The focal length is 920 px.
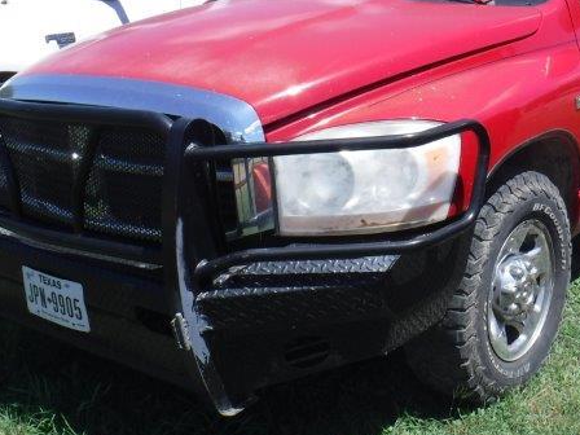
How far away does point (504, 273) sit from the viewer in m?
3.12

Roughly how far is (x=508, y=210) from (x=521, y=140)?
0.24 m

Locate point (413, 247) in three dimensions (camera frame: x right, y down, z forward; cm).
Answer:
(34, 8, 251)

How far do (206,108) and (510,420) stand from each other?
1459 millimetres

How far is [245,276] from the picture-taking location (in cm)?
253

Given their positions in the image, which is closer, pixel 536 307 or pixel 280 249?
pixel 280 249

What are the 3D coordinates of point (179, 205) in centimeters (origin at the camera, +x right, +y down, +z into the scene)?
(-29, -3, 246)

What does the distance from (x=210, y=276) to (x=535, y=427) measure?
1239 mm

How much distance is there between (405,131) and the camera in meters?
2.62

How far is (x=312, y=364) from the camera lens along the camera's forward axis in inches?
106

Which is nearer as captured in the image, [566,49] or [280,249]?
[280,249]

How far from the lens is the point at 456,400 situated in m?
3.15

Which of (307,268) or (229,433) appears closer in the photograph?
(307,268)

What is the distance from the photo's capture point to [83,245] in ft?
9.17

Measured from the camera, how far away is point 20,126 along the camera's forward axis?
3.04m

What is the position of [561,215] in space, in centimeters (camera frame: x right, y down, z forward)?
(99, -1, 330)

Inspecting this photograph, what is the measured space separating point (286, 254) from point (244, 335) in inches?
10.4

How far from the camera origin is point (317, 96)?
8.81 ft

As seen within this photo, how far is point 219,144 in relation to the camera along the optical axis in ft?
8.43

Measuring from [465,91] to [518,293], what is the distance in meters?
0.76

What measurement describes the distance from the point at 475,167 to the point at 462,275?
1.10ft
